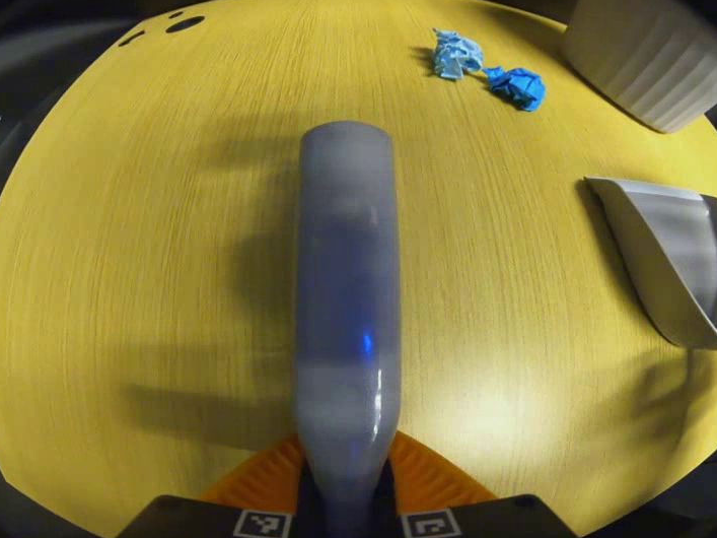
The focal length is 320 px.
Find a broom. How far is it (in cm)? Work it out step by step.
Pixel: (348, 290)
Edge pixels: (294, 382), (400, 382)
Span in the image = 400 − 294 = 106 px
True span ≈ 3.6 cm
Depth = focal length × true span ÷ span in the image = 320 × 3.6 ÷ 106 = 10.9 cm
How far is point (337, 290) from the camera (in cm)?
10.8
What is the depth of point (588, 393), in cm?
14.4
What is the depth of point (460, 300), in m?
0.161
